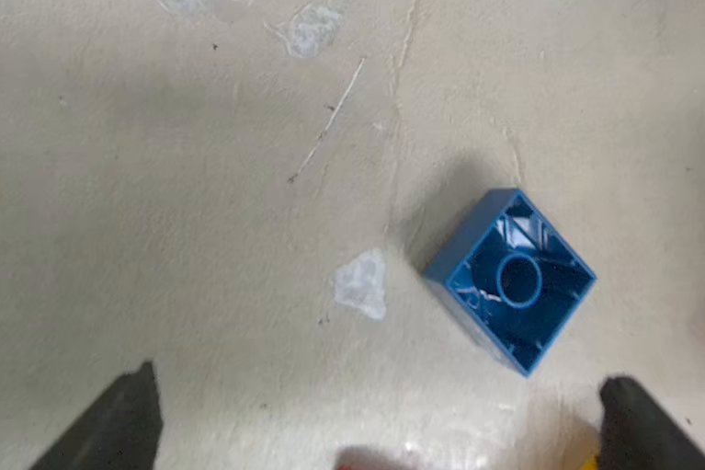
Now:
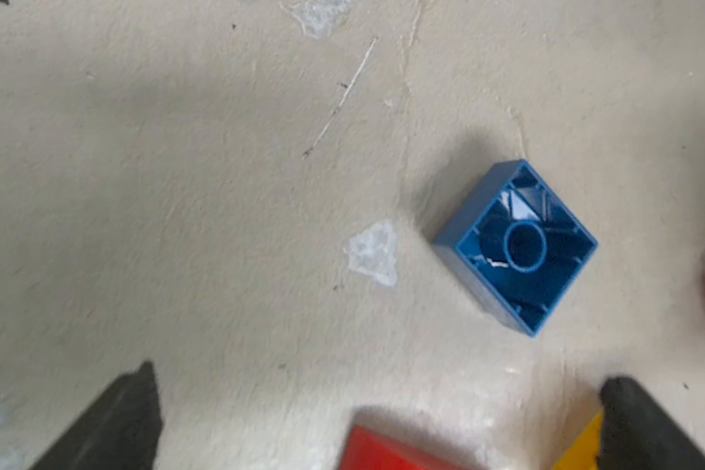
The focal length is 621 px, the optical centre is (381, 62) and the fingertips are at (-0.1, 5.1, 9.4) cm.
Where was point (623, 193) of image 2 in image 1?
[624, 219]
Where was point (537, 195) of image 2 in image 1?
[532, 225]
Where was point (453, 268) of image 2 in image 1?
[444, 301]
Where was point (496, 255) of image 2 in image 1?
[489, 288]
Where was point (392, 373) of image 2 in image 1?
[380, 412]
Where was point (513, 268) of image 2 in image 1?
[506, 303]
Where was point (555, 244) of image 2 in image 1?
[551, 276]
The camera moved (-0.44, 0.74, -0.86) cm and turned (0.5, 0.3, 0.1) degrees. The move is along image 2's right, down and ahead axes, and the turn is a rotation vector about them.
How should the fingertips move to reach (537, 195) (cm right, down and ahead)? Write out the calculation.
Same point in image 1: (532, 225)
Lens distortion: small
Corrected for the turn = (532, 225) rotated by (-0.5, -0.3, -0.1) degrees = (529, 230)
Disparity in y = 230 - 195 = 35 px
Pixels from centre = 230 - 62 = 168 px
Depth = (focal length · move down - pixels from centre · move ahead) / disparity = (621 · 0.74 - 168 · (-0.86)) / 35 = (459.54 - (-144.48)) / 35 = 604.02 / 35 = 17.3 cm
Right of the camera ≈ 4.4 cm
Down from the camera ≈ 3.5 cm
From the fingertips = (right, down, depth) - fingertips = (4.4, 3.5, 17.3) - (-0.1, 5.1, 9.4) = (4.5, -1.6, 7.9) cm
Between the fingers? no
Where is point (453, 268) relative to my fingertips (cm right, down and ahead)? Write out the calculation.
Same point in image 1: (444, 301)
Lens distortion: small
Corrected for the turn = (444, 301) rotated by (-0.5, -0.3, -0.1) degrees = (441, 307)
Disparity in y = 307 - 268 = 39 px
Pixels from centre = 307 - 62 = 245 px
Depth = (focal length · move down - pixels from centre · move ahead) / disparity = (621 · 0.74 - 245 · (-0.86)) / 39 = (459.54 - (-210.7)) / 39 = 670.24 / 39 = 17.2 cm
Right of the camera ≈ 2.0 cm
Down from the camera ≈ 5.3 cm
From the fingertips = (right, down, depth) - fingertips = (2.0, 5.3, 17.2) - (-0.1, 5.1, 9.4) = (2.1, 0.2, 7.8) cm
Between the fingers? no
